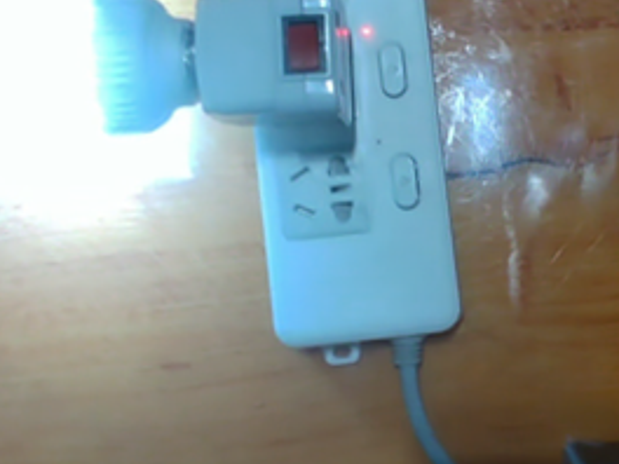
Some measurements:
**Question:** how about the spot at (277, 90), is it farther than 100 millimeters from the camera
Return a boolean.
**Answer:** True

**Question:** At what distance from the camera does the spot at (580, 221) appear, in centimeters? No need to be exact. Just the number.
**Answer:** 42

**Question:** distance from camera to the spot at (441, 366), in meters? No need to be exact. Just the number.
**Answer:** 0.42

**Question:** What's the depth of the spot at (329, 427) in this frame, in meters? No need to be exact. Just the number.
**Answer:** 0.42

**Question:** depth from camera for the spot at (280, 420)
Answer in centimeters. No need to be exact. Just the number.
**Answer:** 43

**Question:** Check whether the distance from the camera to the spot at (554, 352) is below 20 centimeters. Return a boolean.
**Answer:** False

